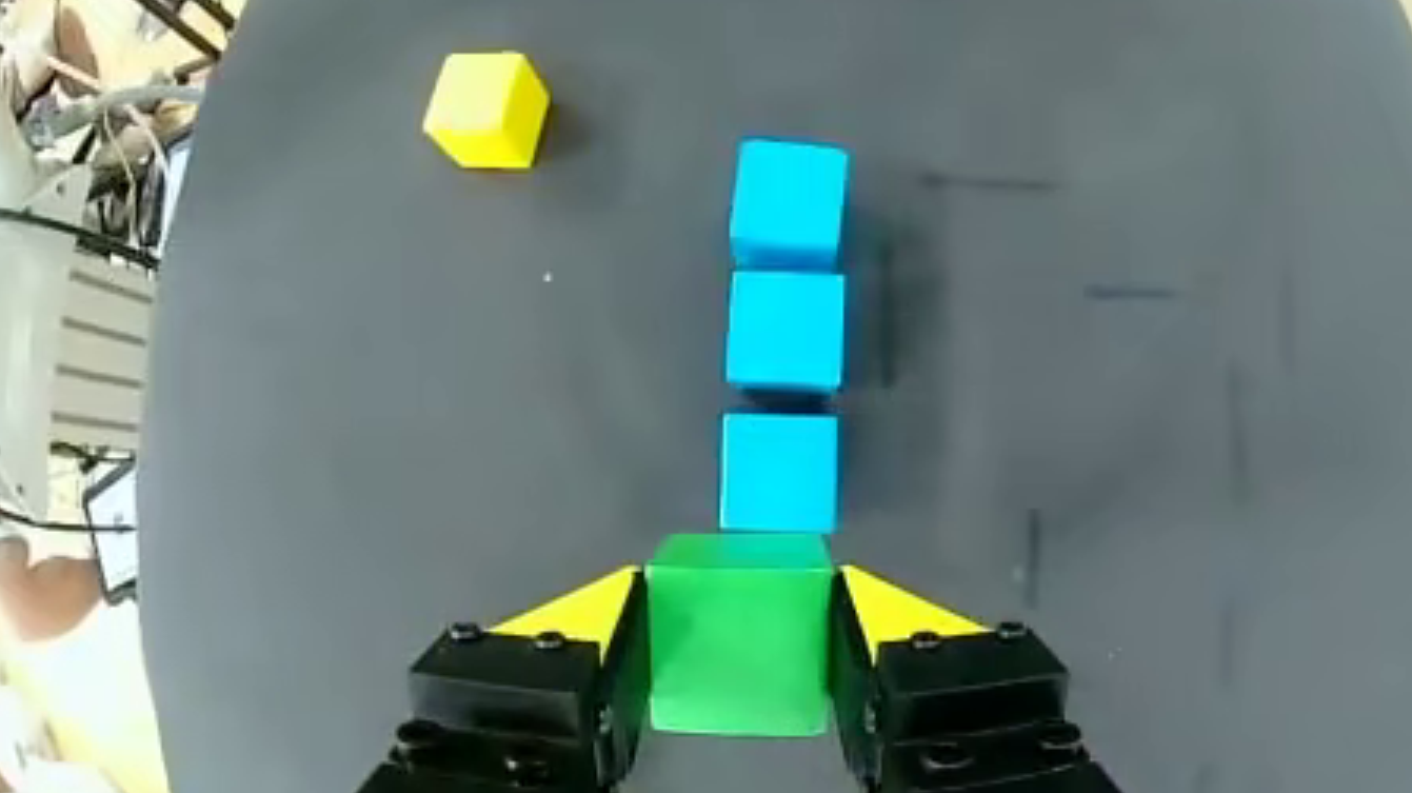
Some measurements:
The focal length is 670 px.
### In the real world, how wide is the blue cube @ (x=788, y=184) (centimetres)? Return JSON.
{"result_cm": 3.1}

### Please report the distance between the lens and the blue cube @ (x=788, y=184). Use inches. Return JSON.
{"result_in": 7.2}

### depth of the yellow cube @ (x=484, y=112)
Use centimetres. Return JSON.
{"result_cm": 19.3}

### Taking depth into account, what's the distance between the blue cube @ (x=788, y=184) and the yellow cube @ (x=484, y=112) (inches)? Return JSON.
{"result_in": 4.0}

